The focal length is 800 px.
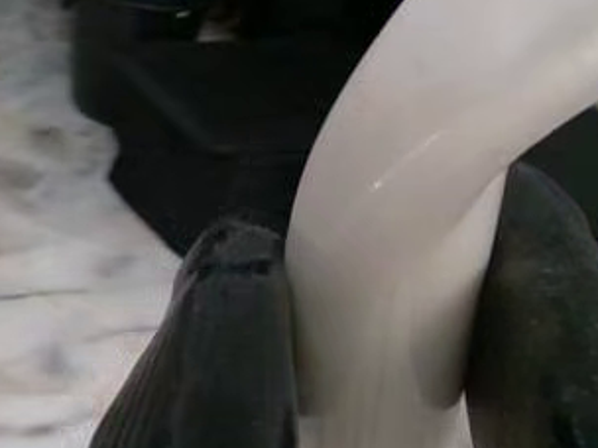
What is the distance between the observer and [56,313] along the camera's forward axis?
3.395ft

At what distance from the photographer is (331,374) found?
0.083 metres

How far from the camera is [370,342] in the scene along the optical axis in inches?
3.08

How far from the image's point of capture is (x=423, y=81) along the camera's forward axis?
6.7cm

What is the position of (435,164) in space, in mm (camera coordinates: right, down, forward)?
(11, -5, 67)

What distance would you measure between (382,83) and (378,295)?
0.064 ft

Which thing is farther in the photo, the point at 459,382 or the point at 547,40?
the point at 459,382

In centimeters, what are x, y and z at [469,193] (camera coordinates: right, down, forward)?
(1.5, -0.3, 6.9)

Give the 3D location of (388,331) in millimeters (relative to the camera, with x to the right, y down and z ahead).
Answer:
(9, 10, 77)

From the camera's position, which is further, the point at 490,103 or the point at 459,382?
the point at 459,382

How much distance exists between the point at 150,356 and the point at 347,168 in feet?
0.078

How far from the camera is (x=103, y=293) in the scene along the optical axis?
1089 mm

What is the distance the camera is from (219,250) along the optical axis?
7.7 centimetres

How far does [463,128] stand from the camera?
2.57 inches

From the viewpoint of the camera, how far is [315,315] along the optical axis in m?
0.079

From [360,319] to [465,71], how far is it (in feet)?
0.084

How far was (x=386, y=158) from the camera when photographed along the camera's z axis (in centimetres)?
6.8
